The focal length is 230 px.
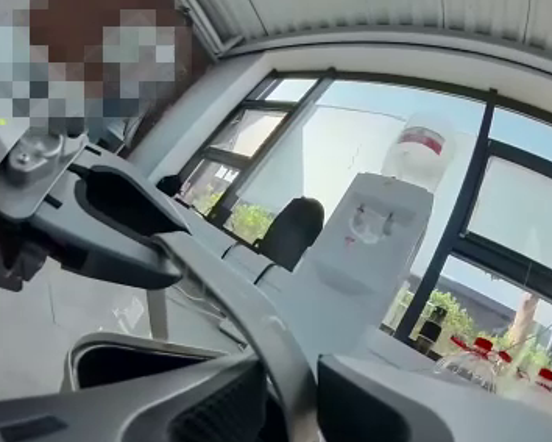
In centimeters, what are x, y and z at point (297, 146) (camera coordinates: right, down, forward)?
(18.8, -69.1, 212.0)

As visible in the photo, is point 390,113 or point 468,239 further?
point 390,113

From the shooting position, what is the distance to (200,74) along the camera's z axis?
3338 mm

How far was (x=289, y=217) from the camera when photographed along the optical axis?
142.4cm

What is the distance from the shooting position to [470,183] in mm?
1199

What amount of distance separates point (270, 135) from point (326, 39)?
50.54 inches

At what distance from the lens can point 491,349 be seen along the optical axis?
511mm

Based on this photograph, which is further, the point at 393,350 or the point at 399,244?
the point at 393,350

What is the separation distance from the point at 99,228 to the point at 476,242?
153.5 centimetres

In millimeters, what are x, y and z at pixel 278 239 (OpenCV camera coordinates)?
(13, 109, 1374)

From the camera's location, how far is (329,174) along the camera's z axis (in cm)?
180.1

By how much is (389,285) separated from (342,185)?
1178 millimetres

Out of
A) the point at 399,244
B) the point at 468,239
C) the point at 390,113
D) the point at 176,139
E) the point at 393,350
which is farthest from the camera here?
the point at 176,139

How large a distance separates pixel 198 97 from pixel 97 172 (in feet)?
10.961

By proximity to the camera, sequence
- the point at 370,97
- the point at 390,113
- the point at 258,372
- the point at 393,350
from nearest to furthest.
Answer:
the point at 258,372, the point at 393,350, the point at 390,113, the point at 370,97

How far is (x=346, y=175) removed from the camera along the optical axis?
1.726 meters

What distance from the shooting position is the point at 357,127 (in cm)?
193.6

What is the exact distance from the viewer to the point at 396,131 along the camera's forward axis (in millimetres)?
1736

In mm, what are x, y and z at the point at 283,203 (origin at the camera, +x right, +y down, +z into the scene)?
(54, -137, 1852)

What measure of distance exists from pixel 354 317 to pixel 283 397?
2.018 feet

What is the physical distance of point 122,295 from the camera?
66.8 centimetres

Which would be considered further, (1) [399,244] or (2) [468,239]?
(2) [468,239]

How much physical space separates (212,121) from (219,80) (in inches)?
29.49
